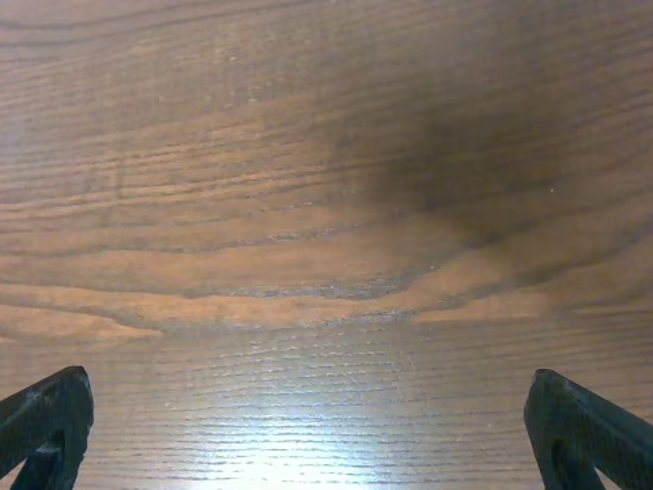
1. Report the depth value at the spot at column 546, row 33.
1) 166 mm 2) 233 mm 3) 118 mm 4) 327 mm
2) 233 mm
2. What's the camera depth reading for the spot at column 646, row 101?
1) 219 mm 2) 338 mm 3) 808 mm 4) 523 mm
1) 219 mm
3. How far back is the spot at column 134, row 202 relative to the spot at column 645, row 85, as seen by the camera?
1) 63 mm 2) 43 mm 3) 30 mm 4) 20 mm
2) 43 mm
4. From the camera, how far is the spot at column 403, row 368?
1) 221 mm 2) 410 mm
1) 221 mm
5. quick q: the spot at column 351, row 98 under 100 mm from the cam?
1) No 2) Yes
1) No
